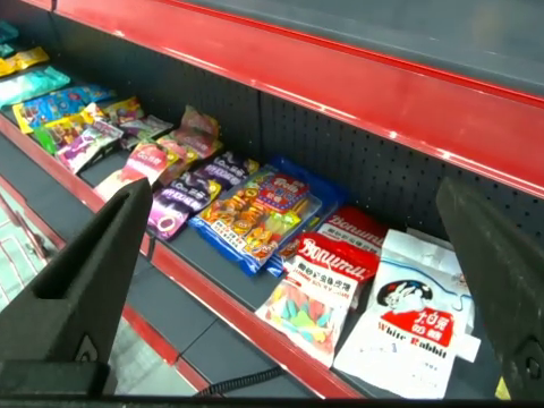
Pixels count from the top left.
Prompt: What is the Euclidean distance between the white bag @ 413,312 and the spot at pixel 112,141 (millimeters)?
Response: 690 millimeters

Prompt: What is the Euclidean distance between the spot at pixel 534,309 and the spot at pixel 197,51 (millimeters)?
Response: 254 millimeters

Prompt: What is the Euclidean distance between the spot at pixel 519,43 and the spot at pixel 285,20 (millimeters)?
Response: 131 millimeters

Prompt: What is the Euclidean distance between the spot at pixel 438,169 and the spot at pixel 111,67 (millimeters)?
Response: 895 millimeters

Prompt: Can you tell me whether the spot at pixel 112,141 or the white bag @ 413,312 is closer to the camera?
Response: the white bag @ 413,312

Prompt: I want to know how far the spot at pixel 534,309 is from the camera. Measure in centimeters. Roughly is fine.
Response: 8 centimeters

